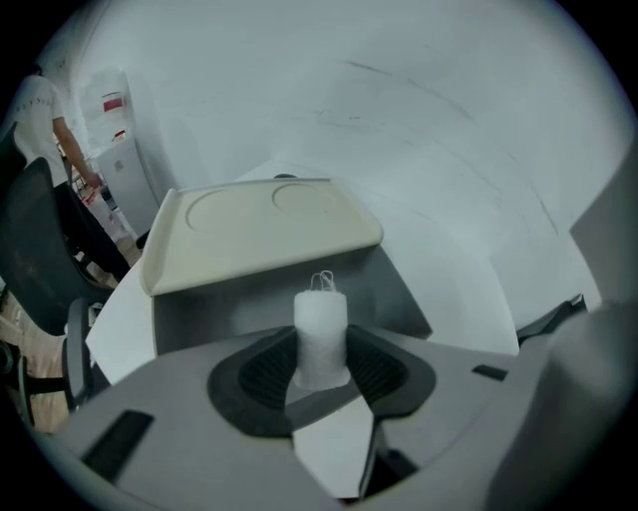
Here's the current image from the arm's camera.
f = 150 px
**Question:** Are the camera and the point at (391,351) less than 32 mm apart? Return a boolean.
**Answer:** False

**Question:** Tell me how far into the scene the small white cylinder sits, measured from the camera.
**Answer:** 101 mm.

**Question:** If you measured straight from the point at (307,322) to the point at (194,280) with a ruler, what would you get?
**Answer:** 93 mm.

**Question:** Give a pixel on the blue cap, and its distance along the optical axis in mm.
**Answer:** Not visible.

